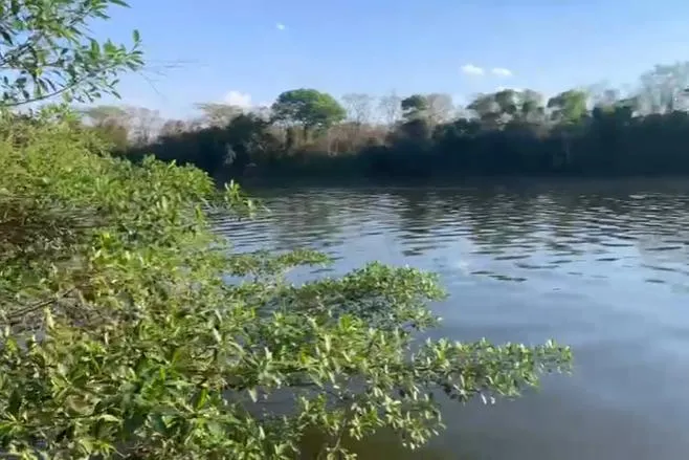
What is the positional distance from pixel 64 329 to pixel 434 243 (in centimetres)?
1783

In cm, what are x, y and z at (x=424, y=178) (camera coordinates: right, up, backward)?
(540, 346, -4878)

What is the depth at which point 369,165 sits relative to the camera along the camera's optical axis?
5109 centimetres

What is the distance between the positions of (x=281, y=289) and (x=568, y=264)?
1143 centimetres

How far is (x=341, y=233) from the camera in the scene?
2286 centimetres

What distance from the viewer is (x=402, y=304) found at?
22.0ft

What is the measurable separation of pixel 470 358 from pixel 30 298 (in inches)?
98.0

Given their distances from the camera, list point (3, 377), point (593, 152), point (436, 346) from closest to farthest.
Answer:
point (3, 377)
point (436, 346)
point (593, 152)

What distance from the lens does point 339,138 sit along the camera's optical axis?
171ft

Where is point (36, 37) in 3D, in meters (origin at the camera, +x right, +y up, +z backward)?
(-1.28, 0.80, -3.01)

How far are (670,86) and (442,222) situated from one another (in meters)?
29.2

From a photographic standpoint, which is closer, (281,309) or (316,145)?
(281,309)

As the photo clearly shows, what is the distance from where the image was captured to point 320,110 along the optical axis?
51.3 meters

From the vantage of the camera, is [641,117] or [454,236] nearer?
[454,236]

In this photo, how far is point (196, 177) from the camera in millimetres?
4156

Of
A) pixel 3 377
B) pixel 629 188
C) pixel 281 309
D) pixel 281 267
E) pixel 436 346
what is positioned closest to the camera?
pixel 3 377

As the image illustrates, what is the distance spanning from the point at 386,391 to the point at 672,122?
47228mm

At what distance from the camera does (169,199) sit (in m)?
3.79

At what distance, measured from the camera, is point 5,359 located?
259 cm

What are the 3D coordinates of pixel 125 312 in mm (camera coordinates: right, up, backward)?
(-989, -373, -3264)

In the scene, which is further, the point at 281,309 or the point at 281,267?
the point at 281,267

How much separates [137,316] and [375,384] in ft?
3.98

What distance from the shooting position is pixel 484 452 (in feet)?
23.9
